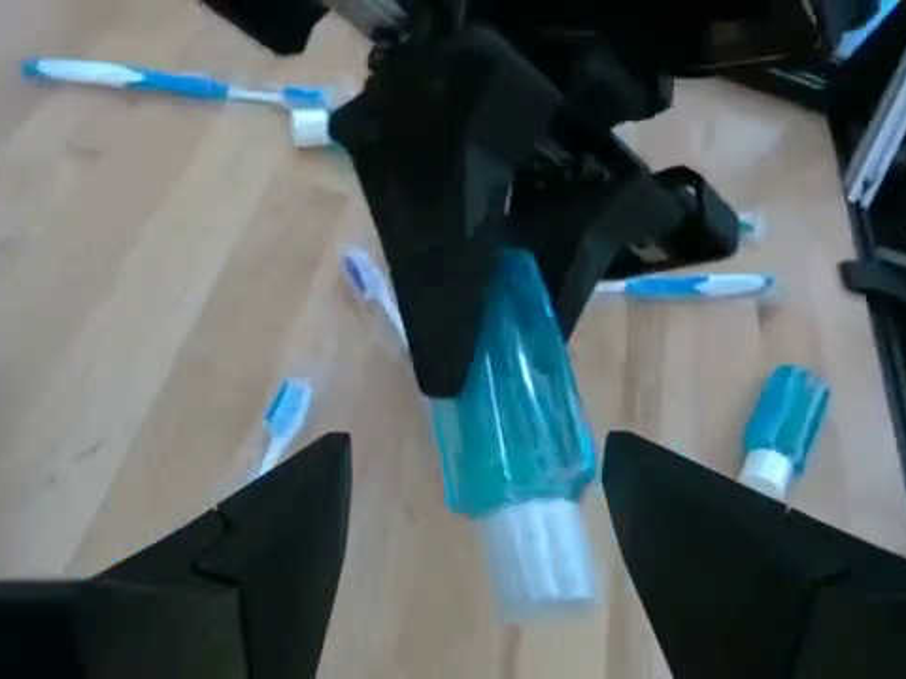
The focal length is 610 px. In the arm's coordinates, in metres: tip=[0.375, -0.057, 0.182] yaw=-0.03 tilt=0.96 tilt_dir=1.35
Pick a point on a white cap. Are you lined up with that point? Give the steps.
White cap: pixel (538, 559)
Where the gripper would land if lowered straight down: (333, 621)
Error right in the image ≈ 0.017 m
Error up in the image ≈ -0.013 m, after correcting for the viewing angle (in raw pixels, the point is above the landing spot)
Image right, in the arm's axes = (cos(yaw), sin(yaw)) = (cos(-0.03), sin(-0.03)) = (1.000, -0.030)
Image up, in the arm's axes = (-sin(yaw), cos(yaw)) = (0.030, 1.000)
Move = error right * image right + error up * image up = 0.017 * (1.000, -0.030) + (-0.013) * (0.030, 1.000) = (0.017, -0.014) m
Goal = tip + move = (0.375, -0.057) + (0.017, -0.014) = (0.392, -0.071) m
Distance to move = sqrt(0.017^2 + (-0.014)^2) = 0.022 m
Lined up (within 0.02 m)? 0.022 >= 0.02, so no
